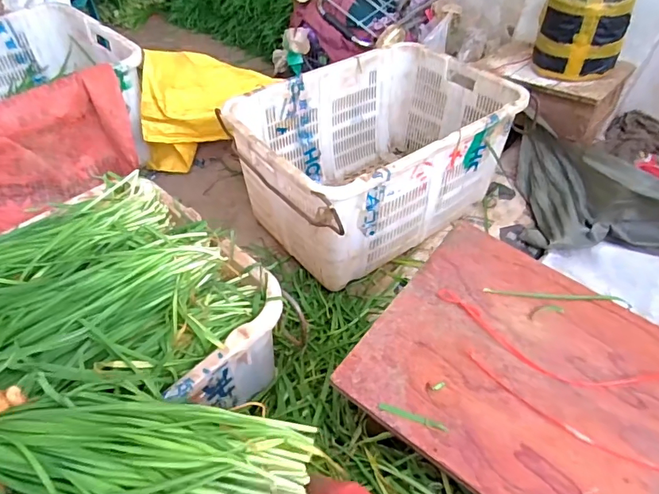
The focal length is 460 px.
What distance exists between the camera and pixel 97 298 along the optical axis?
61.7 centimetres

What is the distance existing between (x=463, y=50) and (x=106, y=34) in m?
1.179

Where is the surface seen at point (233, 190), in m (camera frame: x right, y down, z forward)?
(-0.306, -0.179, 1.472)

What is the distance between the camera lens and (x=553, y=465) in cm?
55.2

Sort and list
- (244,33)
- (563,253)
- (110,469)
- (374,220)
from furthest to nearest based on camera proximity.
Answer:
(244,33)
(563,253)
(374,220)
(110,469)

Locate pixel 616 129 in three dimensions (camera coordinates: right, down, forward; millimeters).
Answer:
(1100, -450, 1758)

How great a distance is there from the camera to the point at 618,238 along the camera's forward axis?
133.9 cm

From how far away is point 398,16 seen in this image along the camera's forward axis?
170.8 centimetres

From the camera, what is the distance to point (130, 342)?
24.37 inches

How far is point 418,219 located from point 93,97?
34.57 inches

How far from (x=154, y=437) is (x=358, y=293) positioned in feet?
2.746

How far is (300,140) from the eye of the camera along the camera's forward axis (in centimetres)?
137.4

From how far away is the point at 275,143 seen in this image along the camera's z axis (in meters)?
1.326

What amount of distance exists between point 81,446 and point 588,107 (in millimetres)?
1547

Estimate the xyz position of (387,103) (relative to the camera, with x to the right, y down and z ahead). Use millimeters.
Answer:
(197, -488, 1560)

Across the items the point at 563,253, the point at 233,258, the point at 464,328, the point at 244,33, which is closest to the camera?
the point at 464,328

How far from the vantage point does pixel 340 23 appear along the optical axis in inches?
66.10

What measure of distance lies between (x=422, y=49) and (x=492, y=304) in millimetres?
1011

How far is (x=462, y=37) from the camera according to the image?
67.19 inches

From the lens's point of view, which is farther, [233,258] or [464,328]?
[233,258]

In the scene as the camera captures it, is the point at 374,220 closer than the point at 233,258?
No

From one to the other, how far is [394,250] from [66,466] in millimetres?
974

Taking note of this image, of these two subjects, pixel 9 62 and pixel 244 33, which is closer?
pixel 9 62
